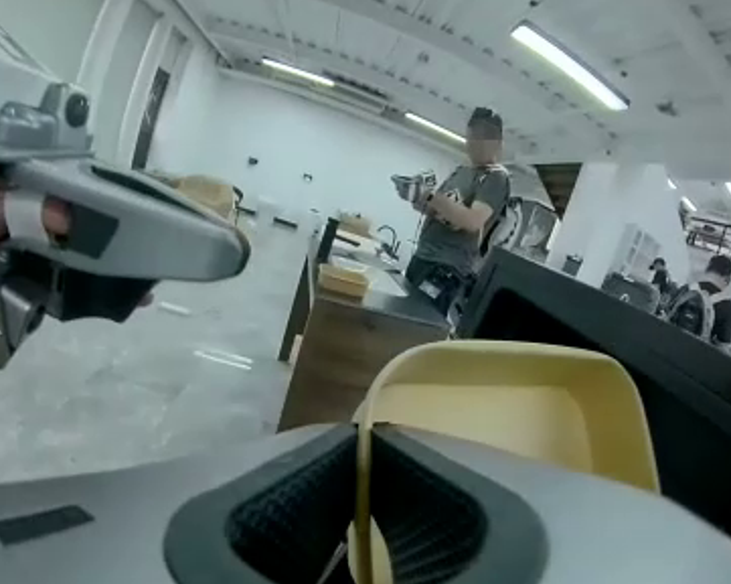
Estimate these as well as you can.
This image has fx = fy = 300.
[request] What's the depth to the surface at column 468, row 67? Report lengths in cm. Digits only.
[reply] 298
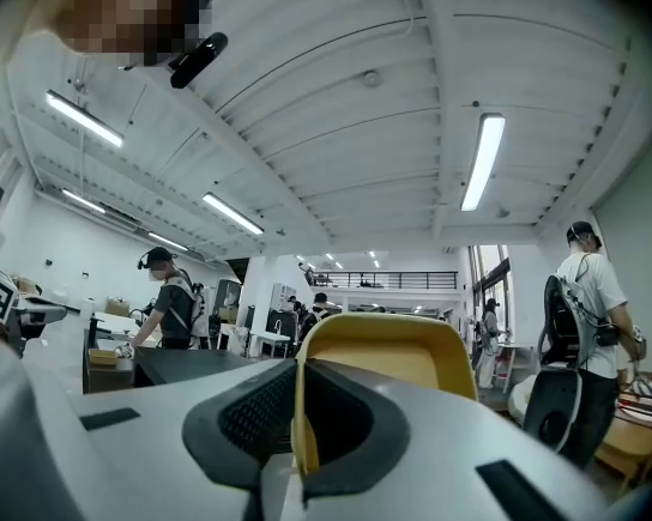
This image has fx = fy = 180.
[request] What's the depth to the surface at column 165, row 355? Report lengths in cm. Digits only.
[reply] 35
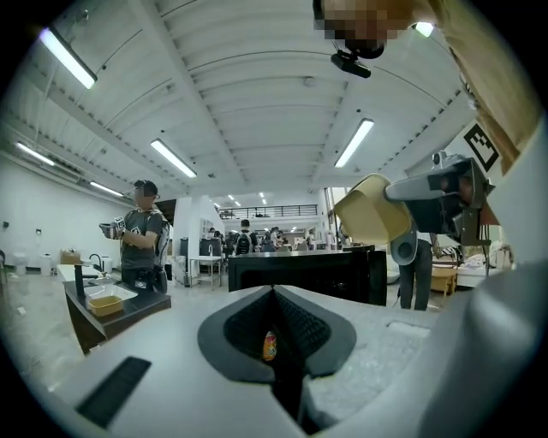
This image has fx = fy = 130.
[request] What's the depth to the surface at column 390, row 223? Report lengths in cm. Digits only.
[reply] 15
